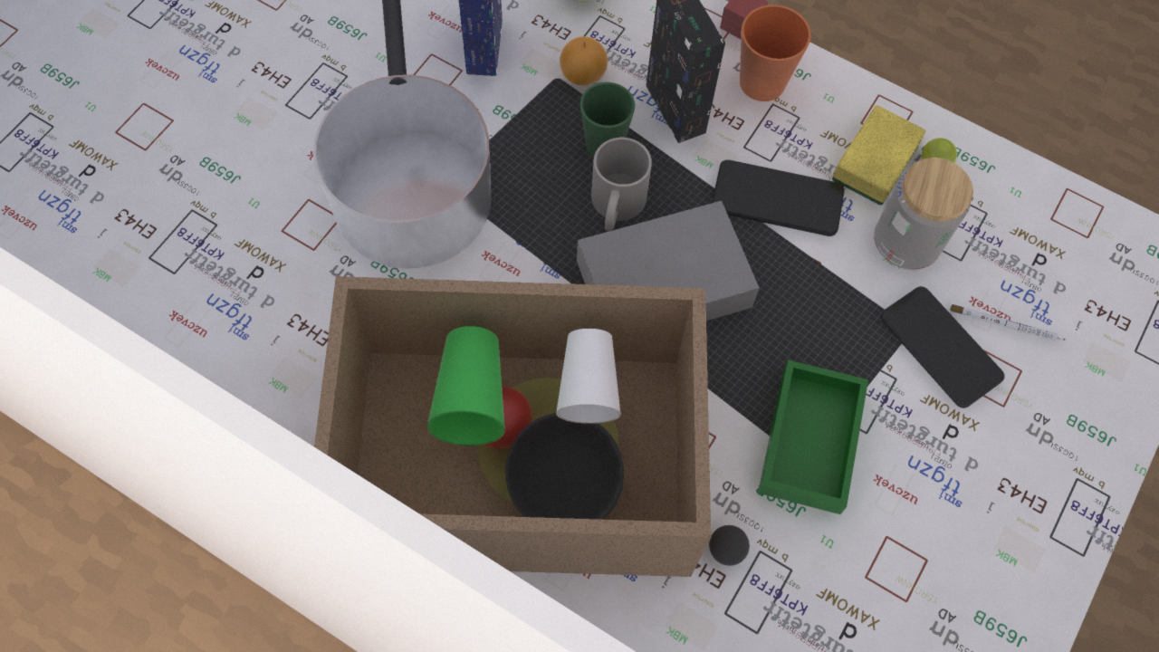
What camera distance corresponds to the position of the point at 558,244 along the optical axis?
1.40 metres

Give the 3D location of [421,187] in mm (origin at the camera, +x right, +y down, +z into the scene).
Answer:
(-195, -170, 1423)

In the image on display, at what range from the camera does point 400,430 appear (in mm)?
1292

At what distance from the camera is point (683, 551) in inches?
44.55

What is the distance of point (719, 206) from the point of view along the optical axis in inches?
53.72

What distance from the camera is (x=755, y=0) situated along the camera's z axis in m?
1.51

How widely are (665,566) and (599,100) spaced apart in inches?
22.58

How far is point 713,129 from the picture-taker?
58.06 inches

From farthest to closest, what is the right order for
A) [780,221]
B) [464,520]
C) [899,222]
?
[780,221]
[899,222]
[464,520]

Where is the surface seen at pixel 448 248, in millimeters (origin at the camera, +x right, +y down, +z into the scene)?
(-155, -91, 1364)

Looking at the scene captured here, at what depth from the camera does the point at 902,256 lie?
1369 mm

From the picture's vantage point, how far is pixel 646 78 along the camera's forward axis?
148.4cm

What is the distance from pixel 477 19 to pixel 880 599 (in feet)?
2.67

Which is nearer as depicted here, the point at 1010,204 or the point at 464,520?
the point at 464,520

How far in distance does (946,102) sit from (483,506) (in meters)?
1.71

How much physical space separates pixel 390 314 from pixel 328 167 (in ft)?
0.80

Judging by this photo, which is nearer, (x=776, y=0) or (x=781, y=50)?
(x=781, y=50)
